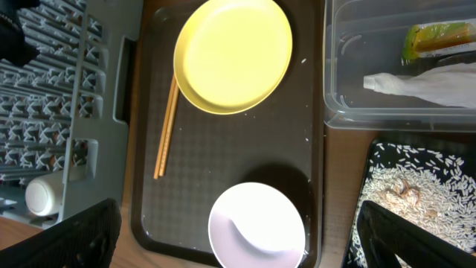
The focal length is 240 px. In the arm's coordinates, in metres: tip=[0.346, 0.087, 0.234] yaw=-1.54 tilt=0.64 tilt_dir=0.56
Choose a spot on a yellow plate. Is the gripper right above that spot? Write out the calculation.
Yellow plate: at (233, 48)
Going straight down, the gripper lands at: (301, 179)
Error right in the picture ≈ -0.093 m
Error up in the picture ≈ 0.193 m
Picture right, in the arm's axes = (cos(yaw), sin(yaw)) = (cos(-1.54), sin(-1.54)) = (0.031, -1.000)
Picture up, in the arm's axes = (-sin(yaw), cos(yaw)) = (1.000, 0.031)
Move = error right × picture right + error up × picture up = -0.093 × (0.031, -1.000) + 0.193 × (1.000, 0.031) = (0.190, 0.099) m
New position = tip + move = (0.346, 0.087) + (0.190, 0.099) = (0.536, 0.186) m
Length of the move = √(0.190² + 0.099²) = 0.214 m
Lined up (within 0.02 m)? 0.214 ≥ 0.02, so no
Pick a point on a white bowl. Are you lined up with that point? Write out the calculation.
White bowl: at (256, 234)
Going straight down, the gripper lands at: (301, 179)
Error right in the picture ≈ -0.059 m
Error up in the picture ≈ -0.074 m
Picture right, in the arm's axes = (cos(yaw), sin(yaw)) = (cos(-1.54), sin(-1.54)) = (0.031, -1.000)
Picture up, in the arm's axes = (-sin(yaw), cos(yaw)) = (1.000, 0.031)
Move = error right × picture right + error up × picture up = -0.059 × (0.031, -1.000) + (-0.074) × (1.000, 0.031) = (-0.076, 0.057) m
New position = tip + move = (0.346, 0.087) + (-0.076, 0.057) = (0.270, 0.144) m
Length of the move = √((-0.076)² + 0.057²) = 0.095 m
Lined up (within 0.02 m)? 0.095 ≥ 0.02, so no
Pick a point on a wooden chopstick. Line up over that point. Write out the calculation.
Wooden chopstick: at (164, 145)
Going straight down, the gripper lands at: (301, 179)
Error right in the picture ≈ -0.214 m
Error up in the picture ≈ 0.049 m
Picture right, in the arm's axes = (cos(yaw), sin(yaw)) = (cos(-1.54), sin(-1.54)) = (0.031, -1.000)
Picture up, in the arm's axes = (-sin(yaw), cos(yaw)) = (1.000, 0.031)
Move = error right × picture right + error up × picture up = -0.214 × (0.031, -1.000) + 0.049 × (1.000, 0.031) = (0.042, 0.216) m
New position = tip + move = (0.346, 0.087) + (0.042, 0.216) = (0.388, 0.303) m
Length of the move = √(0.042² + 0.216²) = 0.220 m
Lined up already (within 0.02 m)? 0.220 ≥ 0.02, so no
